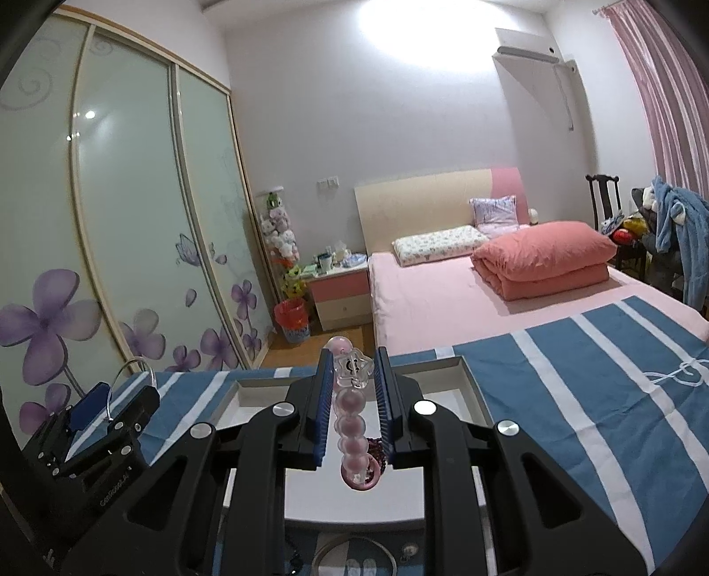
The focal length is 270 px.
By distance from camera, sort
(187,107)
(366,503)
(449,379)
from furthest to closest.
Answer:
(187,107) → (449,379) → (366,503)

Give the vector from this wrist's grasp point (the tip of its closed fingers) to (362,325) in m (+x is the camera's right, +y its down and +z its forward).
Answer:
(0.065, 0.253, 1.971)

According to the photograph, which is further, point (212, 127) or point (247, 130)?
point (247, 130)

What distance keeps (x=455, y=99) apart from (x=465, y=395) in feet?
8.024

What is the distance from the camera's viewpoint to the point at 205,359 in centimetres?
130.2

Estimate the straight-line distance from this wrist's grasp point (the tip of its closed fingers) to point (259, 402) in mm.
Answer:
298

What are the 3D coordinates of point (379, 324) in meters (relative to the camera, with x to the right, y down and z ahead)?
(0.113, 0.163, 1.209)

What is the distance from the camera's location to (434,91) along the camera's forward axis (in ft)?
5.969

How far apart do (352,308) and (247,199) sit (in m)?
1.284

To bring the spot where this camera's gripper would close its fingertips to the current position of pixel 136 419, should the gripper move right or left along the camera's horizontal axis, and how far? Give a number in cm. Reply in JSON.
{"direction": "left", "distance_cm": 13.5}

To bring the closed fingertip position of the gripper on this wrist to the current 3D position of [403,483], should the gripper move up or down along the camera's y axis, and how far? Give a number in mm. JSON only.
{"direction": "down", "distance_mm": 147}

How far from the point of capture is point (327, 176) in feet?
6.937

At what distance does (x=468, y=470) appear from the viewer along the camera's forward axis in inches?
2.00

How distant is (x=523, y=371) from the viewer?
0.303m

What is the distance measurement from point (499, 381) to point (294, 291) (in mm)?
2008

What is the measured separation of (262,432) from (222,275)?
1.744 metres

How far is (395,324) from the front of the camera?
3.765 ft

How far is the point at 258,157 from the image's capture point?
2066 millimetres

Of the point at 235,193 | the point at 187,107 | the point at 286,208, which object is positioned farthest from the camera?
the point at 286,208

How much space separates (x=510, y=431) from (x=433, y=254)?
5.875 ft

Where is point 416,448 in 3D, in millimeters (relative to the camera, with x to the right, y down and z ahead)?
(17, 45, 66)

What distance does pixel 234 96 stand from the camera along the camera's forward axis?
1.873 meters

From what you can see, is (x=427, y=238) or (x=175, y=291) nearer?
(x=175, y=291)

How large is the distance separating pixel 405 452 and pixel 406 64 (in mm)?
2634

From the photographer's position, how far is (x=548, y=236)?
1044 millimetres

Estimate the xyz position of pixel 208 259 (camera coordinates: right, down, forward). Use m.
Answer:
(-0.863, -0.169, 1.461)

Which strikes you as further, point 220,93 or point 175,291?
point 220,93
